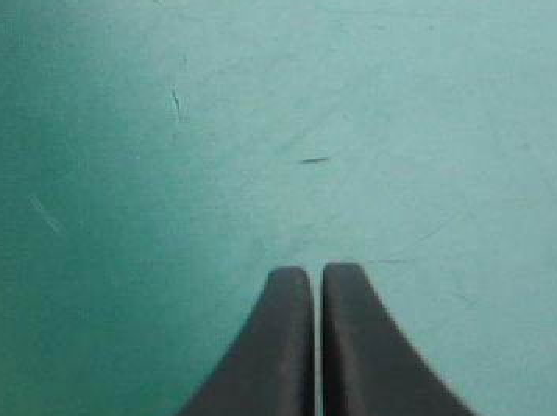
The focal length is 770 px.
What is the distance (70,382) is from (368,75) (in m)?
0.135

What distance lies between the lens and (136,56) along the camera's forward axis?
26.7 cm

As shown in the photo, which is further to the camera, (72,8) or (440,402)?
(72,8)

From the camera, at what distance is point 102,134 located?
10.21 inches

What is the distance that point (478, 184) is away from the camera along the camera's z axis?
9.85 inches

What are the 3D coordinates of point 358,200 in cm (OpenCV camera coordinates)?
(2.6, -0.3, 25.0)

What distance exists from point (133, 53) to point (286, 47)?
5.3 cm

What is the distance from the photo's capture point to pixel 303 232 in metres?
0.247

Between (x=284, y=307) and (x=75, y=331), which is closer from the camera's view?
(x=284, y=307)

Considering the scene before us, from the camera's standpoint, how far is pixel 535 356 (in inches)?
9.19

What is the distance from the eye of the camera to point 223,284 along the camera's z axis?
24.3cm

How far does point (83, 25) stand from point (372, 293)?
7.86 inches

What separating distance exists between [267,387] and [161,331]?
0.159 metres

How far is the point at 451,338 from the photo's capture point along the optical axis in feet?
0.774

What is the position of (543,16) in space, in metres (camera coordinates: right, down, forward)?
(0.095, -0.069, 0.268)

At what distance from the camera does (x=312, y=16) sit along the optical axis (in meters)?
0.270

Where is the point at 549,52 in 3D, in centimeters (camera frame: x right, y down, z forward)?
(9.5, -5.5, 26.4)

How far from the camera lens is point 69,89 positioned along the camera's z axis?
0.867ft

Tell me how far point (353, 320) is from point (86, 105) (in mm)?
187

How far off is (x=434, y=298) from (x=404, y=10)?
0.339 feet

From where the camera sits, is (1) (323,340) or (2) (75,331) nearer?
(1) (323,340)
